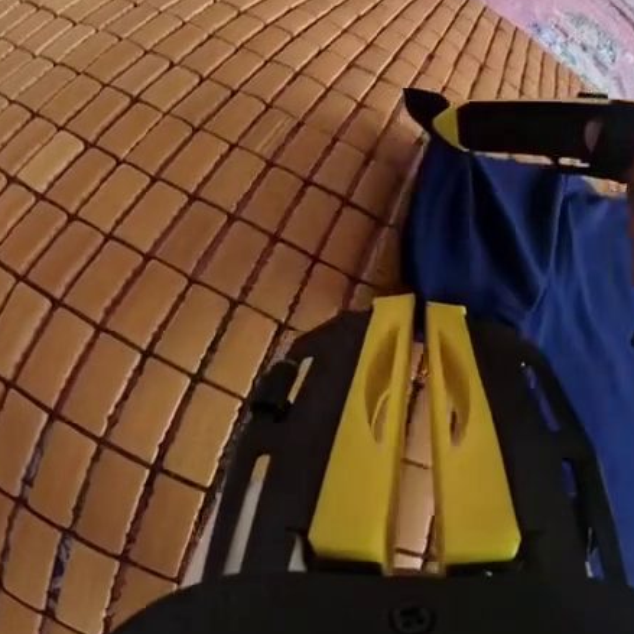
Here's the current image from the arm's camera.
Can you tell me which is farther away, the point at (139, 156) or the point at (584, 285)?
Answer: The point at (584, 285).
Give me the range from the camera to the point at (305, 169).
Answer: 0.215 metres.
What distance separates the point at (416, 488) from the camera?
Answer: 0.170 metres.
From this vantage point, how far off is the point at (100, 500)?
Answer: 0.140 metres.
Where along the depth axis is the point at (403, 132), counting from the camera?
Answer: 0.244 metres.
